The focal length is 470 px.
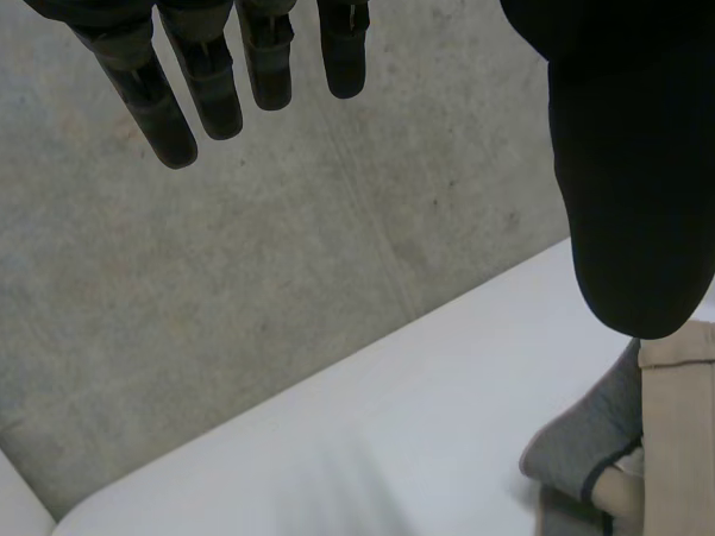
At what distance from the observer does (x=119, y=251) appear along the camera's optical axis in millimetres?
598

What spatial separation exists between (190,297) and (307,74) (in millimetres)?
341

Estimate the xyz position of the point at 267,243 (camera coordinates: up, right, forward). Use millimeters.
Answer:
(35, -125, 647)

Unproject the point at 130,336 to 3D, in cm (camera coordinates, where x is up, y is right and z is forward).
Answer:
(-9.2, -30.2, 61.9)

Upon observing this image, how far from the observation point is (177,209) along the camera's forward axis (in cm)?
60.9

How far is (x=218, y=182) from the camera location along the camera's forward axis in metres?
0.617

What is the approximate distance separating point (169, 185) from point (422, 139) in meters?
0.359

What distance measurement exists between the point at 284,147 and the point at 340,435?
377mm

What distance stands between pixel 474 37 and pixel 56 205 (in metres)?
0.611

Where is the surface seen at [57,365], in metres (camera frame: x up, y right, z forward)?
(-0.126, -0.388, 0.600)

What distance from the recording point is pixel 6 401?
590 mm

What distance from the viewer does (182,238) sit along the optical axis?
617 millimetres

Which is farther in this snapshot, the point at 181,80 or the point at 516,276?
the point at 516,276

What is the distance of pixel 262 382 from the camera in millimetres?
678

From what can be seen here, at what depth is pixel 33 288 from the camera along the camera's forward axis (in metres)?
0.578

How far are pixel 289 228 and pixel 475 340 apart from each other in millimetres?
294

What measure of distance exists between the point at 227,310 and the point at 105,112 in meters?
0.294

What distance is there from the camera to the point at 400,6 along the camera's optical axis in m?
0.644

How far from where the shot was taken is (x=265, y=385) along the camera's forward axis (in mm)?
679
